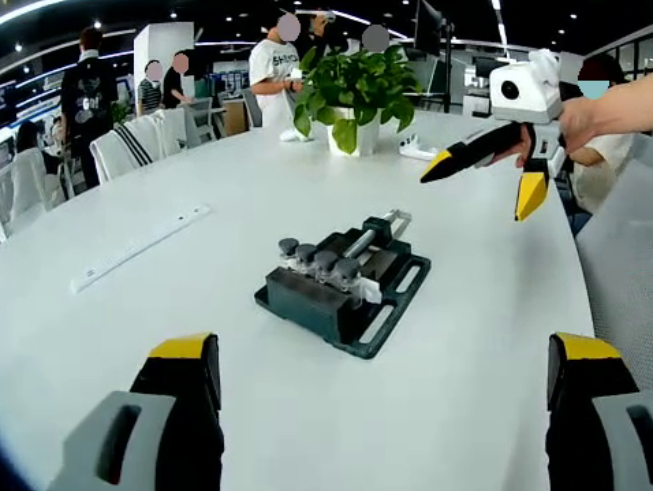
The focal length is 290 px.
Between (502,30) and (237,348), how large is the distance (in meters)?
6.06

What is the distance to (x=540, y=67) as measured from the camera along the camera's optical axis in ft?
0.64

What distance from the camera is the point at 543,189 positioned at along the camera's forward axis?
0.21 meters

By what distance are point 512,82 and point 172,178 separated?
778 mm

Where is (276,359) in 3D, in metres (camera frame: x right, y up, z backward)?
(-0.045, -0.097, -0.233)

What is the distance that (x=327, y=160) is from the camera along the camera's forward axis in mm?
726

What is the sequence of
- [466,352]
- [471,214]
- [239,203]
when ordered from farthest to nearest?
[239,203] > [471,214] > [466,352]

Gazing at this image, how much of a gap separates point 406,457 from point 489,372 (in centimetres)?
9.9

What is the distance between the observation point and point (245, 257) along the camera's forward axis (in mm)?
367

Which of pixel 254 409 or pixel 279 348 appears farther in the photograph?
pixel 279 348

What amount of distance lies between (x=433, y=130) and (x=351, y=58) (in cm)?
52.7

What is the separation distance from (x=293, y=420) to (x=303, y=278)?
0.12 metres

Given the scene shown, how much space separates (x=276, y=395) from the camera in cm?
20.1

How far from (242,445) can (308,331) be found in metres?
0.12

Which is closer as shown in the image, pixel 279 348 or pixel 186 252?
pixel 279 348

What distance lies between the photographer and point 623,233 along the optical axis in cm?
22.0

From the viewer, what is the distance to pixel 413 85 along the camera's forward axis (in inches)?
24.77

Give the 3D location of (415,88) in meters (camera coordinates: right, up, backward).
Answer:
(0.219, 0.404, -0.636)

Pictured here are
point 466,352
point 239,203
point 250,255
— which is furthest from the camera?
point 239,203

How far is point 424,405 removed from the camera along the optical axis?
182 mm

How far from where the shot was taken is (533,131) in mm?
237

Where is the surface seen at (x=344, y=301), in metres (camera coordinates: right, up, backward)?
(0.014, -0.044, -0.226)

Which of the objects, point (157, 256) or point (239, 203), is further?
point (239, 203)
